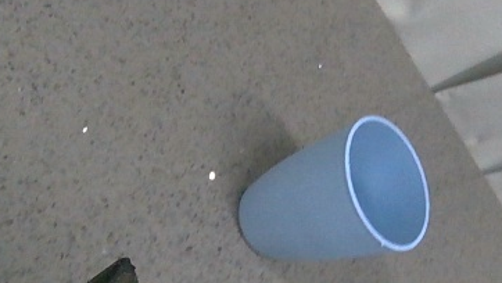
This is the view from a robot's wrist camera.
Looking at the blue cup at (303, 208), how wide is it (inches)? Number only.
2.8
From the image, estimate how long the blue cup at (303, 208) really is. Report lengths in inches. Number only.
4.7
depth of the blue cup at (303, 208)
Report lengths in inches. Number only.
12.3
